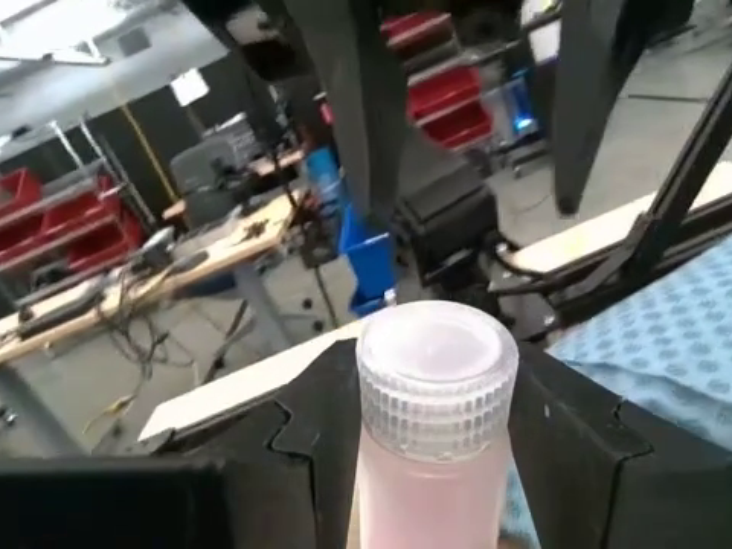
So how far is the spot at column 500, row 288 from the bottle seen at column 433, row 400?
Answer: Approx. 342 mm
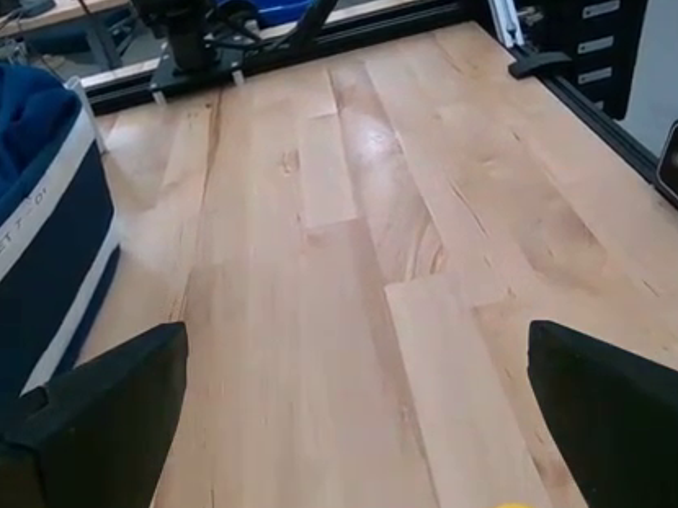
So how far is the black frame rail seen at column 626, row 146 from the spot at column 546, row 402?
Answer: Approx. 370 mm
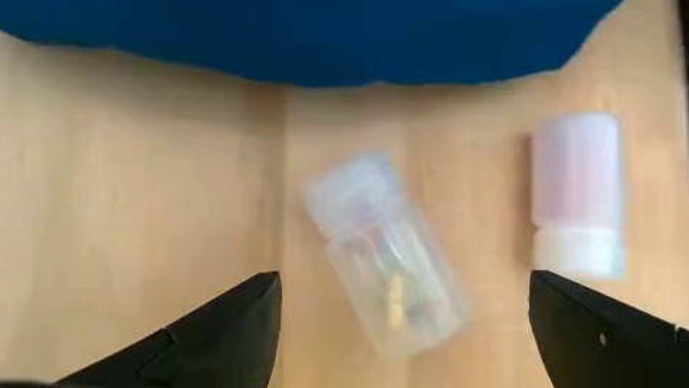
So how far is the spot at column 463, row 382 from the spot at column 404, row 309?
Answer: Approx. 52 mm
